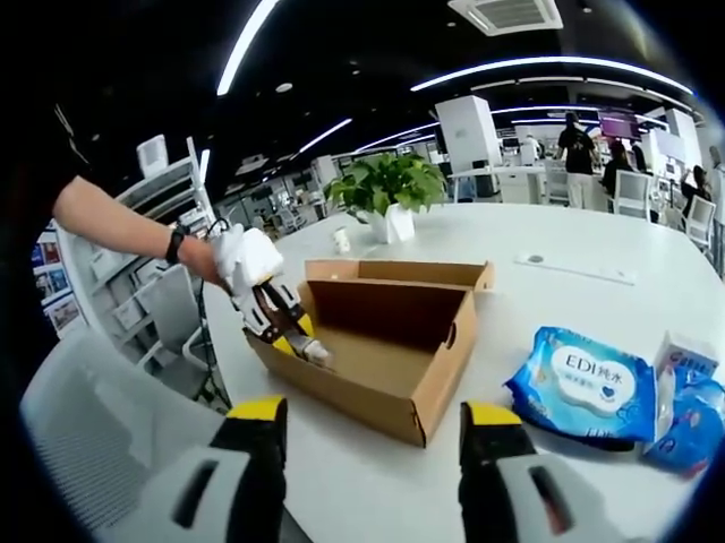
| straight-line distance the spot at pixel (551, 136) to the counter at (566, 244) (cm) | 625 |
| more distant of the spot at pixel (244, 339) / the spot at pixel (551, 136) | spot at pixel (551, 136) |
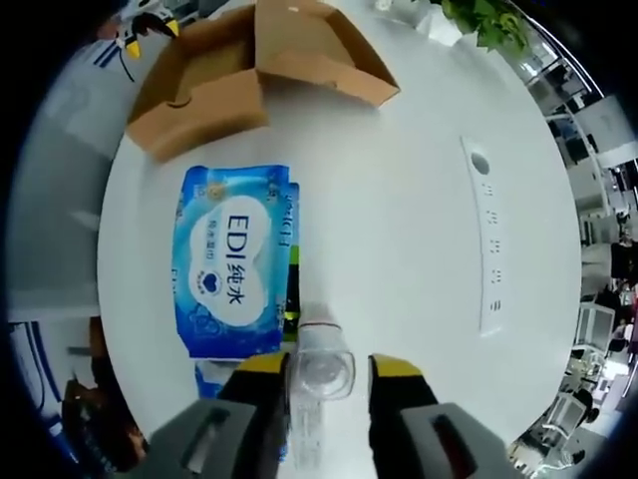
| straight-line distance the spot at pixel (317, 420) to the white table at (419, 209) (cm) | 24 |
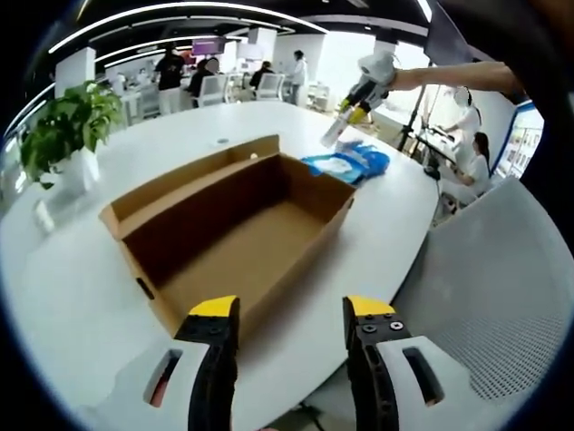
| straight-line distance the spot at pixel (289, 126) to the open shoe box at (234, 235) (cm) | 60 |
